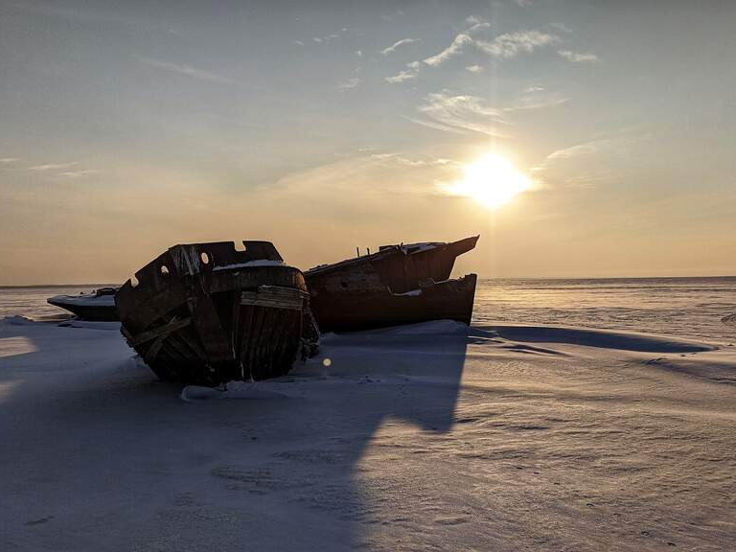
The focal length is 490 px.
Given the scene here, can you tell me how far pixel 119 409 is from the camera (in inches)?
233

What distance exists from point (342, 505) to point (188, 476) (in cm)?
134

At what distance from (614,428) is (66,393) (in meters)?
6.67

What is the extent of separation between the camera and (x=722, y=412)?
4.79 meters

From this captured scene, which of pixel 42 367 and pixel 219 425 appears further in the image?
pixel 42 367

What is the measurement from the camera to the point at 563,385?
6299 mm

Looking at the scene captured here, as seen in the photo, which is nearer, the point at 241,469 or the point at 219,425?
the point at 241,469

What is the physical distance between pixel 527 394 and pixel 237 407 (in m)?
3.43

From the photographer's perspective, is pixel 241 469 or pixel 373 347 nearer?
pixel 241 469

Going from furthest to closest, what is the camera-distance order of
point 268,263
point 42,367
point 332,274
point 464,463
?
point 332,274, point 42,367, point 268,263, point 464,463

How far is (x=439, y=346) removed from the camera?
396 inches

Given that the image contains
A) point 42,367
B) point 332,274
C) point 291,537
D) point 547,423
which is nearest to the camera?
point 291,537

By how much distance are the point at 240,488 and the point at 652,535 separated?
253 cm

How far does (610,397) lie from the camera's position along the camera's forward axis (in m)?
5.57

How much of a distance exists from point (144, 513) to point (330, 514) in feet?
3.70

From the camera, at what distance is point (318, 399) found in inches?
236

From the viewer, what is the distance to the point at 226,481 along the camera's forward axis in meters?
3.55

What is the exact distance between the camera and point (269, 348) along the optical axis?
24.5 ft

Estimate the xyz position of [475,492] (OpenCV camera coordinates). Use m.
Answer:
(0.69, 1.39, 3.10)

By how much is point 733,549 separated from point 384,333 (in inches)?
401

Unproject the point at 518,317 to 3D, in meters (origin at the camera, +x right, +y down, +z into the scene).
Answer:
(6.45, 1.79, 20.44)

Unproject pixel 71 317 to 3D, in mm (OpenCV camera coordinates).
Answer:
(-12969, 1855, 22907)

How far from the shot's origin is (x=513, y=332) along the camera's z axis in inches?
483
